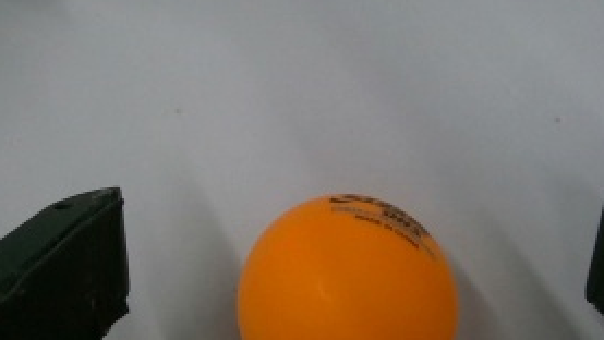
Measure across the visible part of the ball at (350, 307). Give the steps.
Real size: about 3.8 cm
Edge pixels: (238, 307), (456, 307)
Size in the image = 456 - 238 = 218 px
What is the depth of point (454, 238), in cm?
11.4
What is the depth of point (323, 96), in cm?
13.6
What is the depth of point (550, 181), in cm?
12.0
